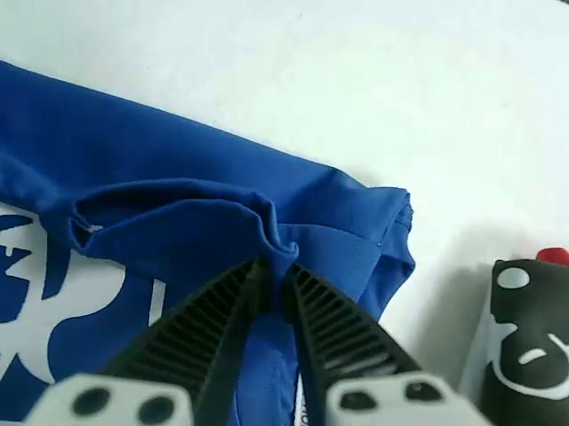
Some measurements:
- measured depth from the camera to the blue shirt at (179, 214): 5.8 inches
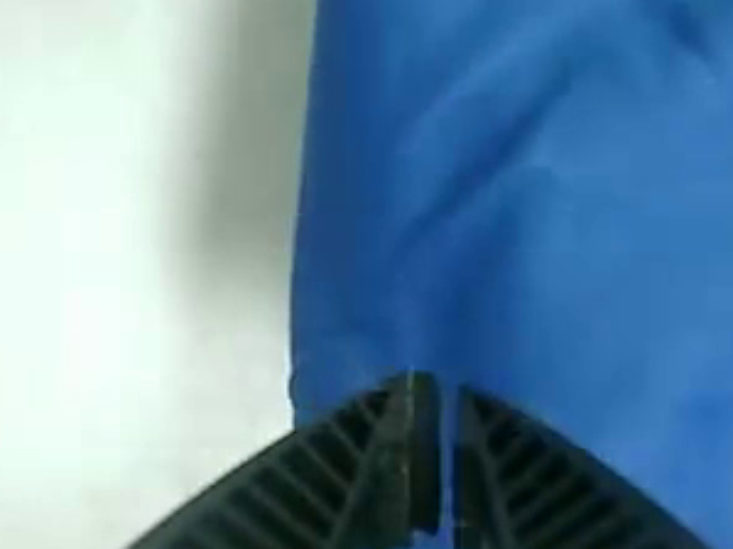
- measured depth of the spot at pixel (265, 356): 9.1 inches
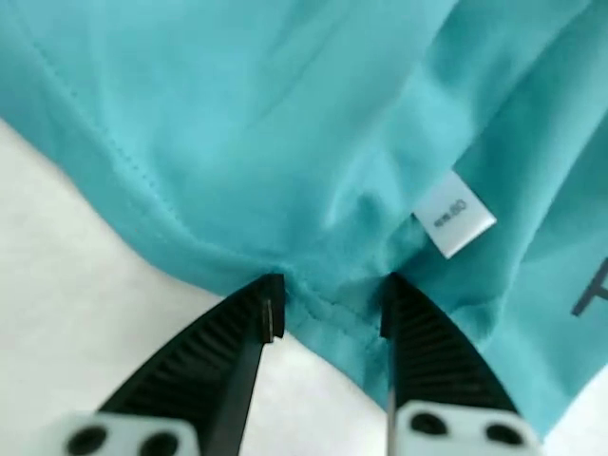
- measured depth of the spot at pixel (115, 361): 5.2 inches
